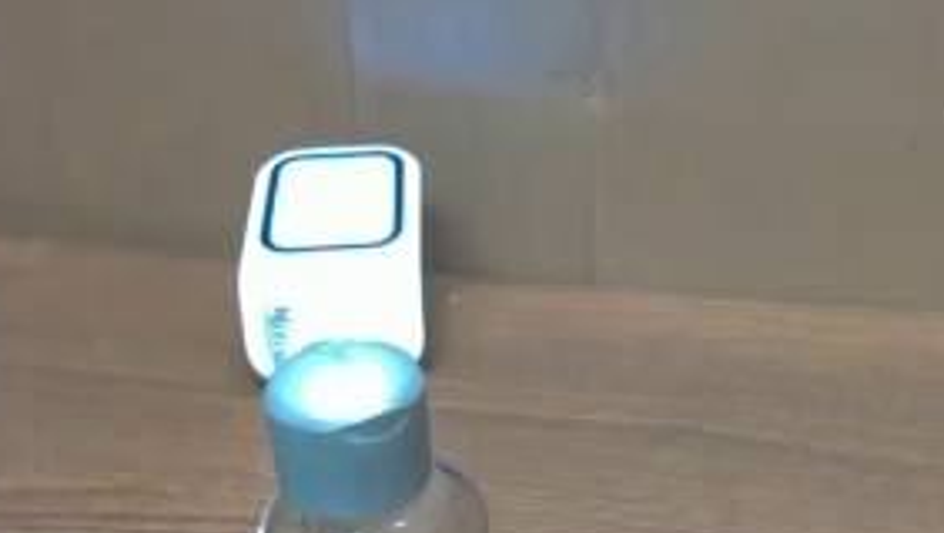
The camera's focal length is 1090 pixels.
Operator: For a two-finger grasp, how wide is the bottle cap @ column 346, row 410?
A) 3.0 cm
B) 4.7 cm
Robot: A
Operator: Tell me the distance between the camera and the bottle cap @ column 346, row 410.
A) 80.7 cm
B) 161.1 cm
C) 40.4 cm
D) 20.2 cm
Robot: D
